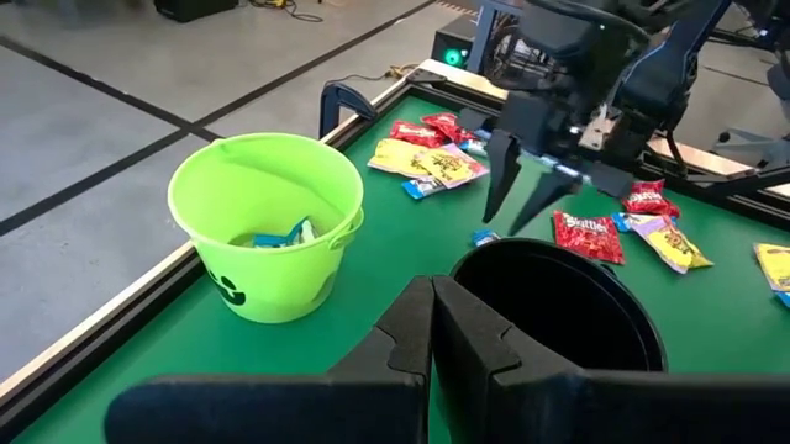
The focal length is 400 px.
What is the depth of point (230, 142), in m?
0.347
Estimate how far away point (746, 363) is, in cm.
39.5
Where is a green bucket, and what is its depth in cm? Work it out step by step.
Pixel: (259, 180)
Endpoints: (231, 138), (327, 295)
Apparent span = sqrt((327 - 231)^2 + (295 - 138)^2) = 184 px
Physical span ≈ 16.2 cm
Depth = focal length * physical span / apparent span = 400 * 16.2 / 184 = 35.2 cm
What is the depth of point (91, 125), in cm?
192.1
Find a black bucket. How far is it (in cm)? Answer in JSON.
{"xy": [583, 316], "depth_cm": 31.6}
